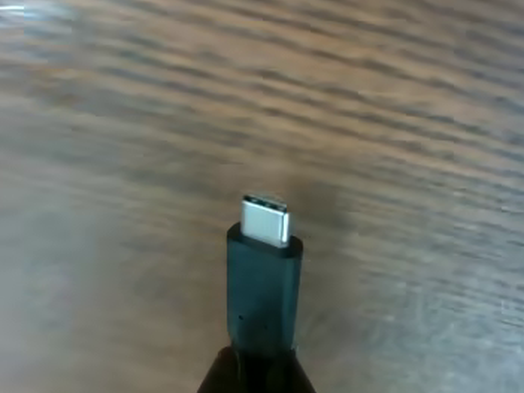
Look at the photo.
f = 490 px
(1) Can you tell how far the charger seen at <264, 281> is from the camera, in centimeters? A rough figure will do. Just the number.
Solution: 8
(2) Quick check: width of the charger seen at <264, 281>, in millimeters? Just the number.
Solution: 12
